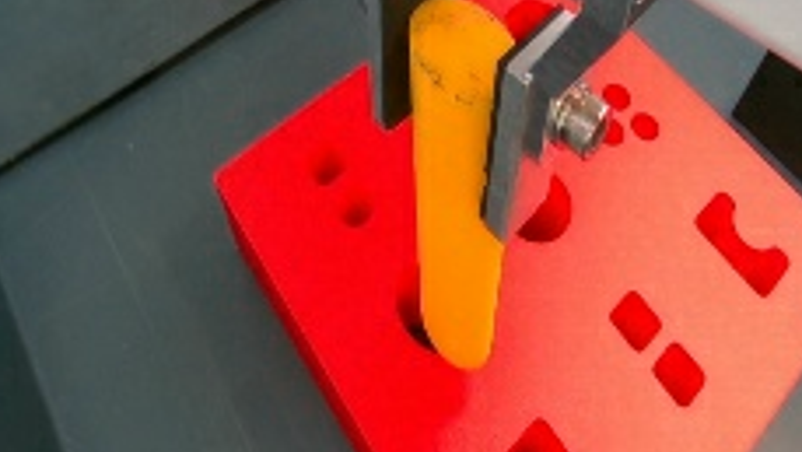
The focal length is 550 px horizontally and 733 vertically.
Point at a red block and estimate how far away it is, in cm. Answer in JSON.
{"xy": [667, 299], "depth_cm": 25.0}
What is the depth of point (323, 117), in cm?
28.5
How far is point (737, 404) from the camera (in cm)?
23.2
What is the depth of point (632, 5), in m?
0.098
